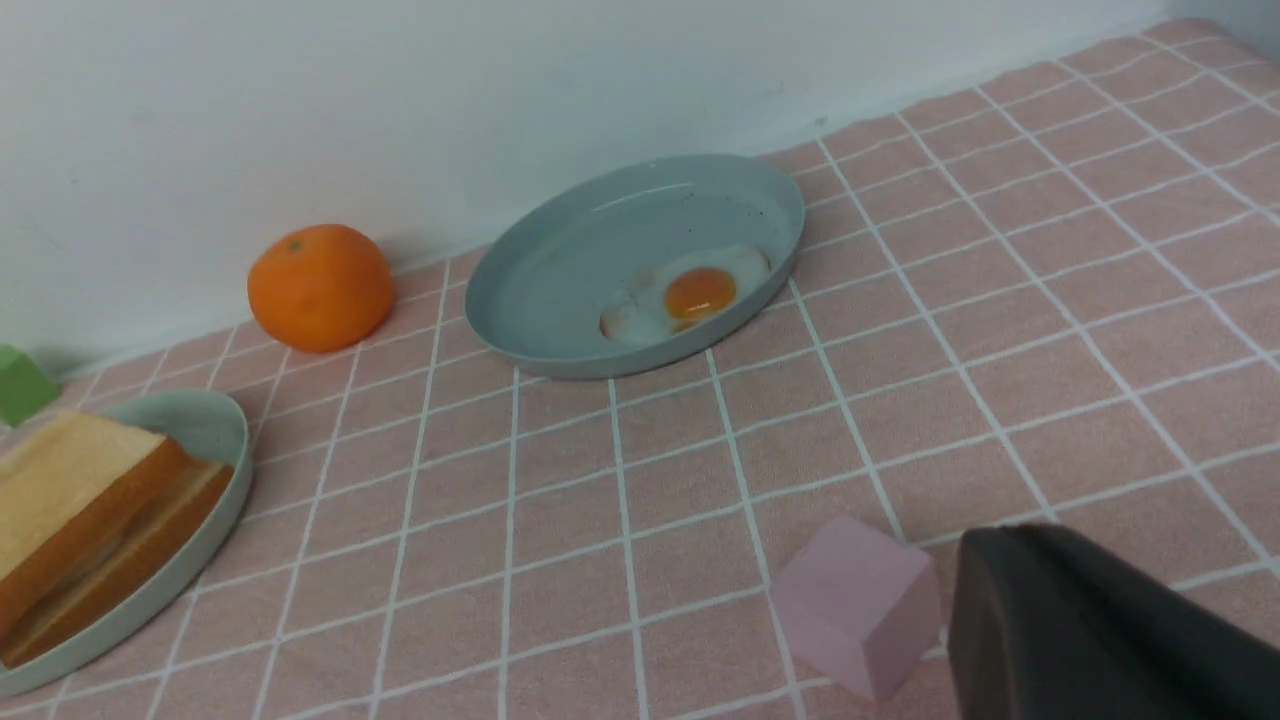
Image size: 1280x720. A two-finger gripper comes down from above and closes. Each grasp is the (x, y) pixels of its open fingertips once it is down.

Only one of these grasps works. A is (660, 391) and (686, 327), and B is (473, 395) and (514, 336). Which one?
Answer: A

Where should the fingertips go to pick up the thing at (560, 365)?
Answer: [[720, 294], [764, 355]]

